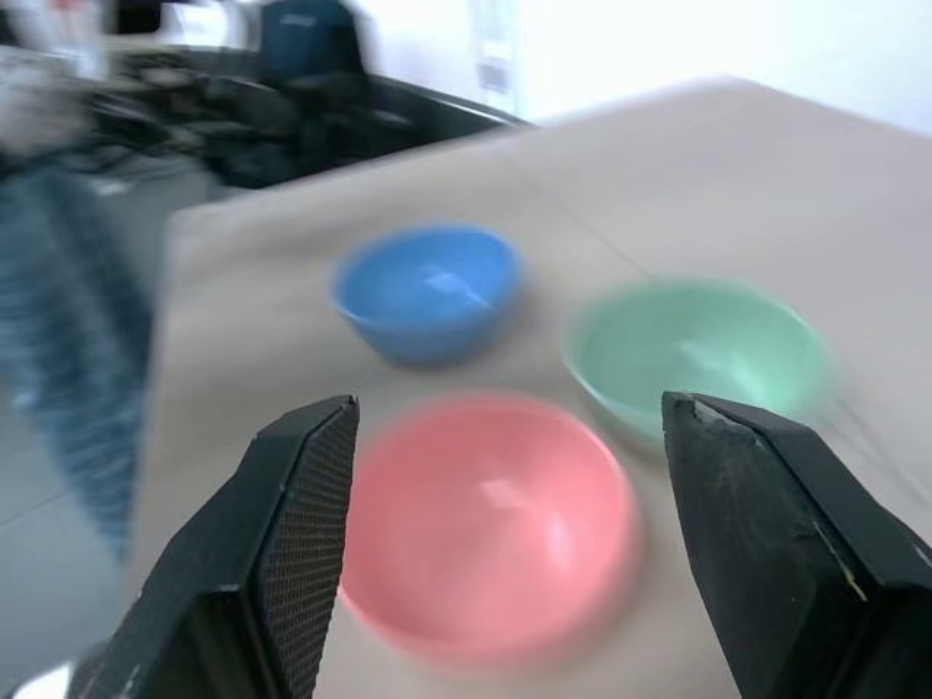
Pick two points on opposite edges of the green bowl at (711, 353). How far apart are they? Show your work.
Physical size ≈ 13.3 cm
Endpoints: (580, 382), (813, 331)
Apparent size = √((813 − 580)² + (382 − 331)²) = 239 px
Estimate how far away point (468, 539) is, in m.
0.290
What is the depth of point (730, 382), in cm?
34.6
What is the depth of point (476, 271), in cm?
44.6
